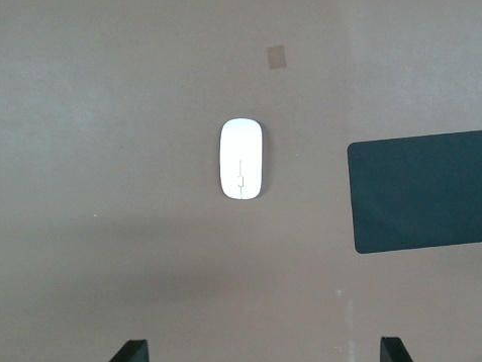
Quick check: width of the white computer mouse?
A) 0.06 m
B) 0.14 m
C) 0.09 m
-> A
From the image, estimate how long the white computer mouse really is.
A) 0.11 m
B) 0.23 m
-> A
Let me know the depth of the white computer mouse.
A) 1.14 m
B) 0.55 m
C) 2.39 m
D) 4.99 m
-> B
